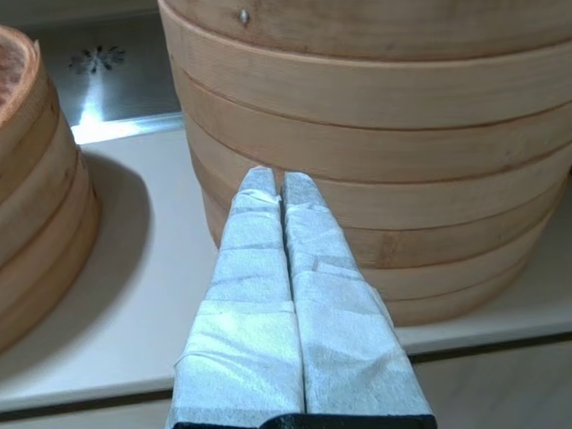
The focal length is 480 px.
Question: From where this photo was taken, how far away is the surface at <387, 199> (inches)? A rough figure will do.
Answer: It's about 10 inches away.

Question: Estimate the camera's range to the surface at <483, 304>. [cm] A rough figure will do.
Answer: Its depth is about 34 centimetres.

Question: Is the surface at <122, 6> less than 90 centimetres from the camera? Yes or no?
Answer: Yes.

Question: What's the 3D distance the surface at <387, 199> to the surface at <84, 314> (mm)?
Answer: Around 241 millimetres, point to point.

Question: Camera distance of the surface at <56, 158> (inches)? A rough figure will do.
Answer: Somewhere near 12 inches.

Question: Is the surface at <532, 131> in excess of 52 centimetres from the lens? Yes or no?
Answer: No.

